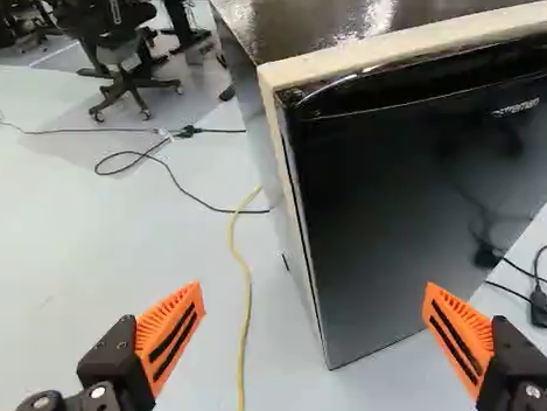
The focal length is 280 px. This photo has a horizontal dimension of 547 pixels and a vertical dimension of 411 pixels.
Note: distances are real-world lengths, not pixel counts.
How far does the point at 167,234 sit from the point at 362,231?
110.4 cm

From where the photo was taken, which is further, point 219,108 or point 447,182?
point 219,108

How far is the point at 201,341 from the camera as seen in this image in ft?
2.966

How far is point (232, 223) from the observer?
1.255 metres

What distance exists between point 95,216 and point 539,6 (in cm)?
165.3

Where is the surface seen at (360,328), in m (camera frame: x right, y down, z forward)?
(0.195, 0.275, 0.576)

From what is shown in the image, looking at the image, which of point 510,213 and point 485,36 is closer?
point 485,36

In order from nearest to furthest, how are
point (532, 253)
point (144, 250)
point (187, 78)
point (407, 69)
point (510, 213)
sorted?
point (407, 69), point (510, 213), point (532, 253), point (144, 250), point (187, 78)

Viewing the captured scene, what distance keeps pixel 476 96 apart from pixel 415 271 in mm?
319

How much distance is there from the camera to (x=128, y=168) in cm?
170.3

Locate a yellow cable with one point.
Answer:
[242,350]

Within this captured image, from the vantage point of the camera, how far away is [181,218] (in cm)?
133.5

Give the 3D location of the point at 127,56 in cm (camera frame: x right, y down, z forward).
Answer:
(-92.4, -94.9, 203.9)

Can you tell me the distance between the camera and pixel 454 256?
0.470 metres

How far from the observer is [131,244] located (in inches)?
50.23

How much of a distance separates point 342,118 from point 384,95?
0.141ft

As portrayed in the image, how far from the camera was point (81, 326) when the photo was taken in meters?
1.037

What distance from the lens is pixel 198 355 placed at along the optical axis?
0.874m
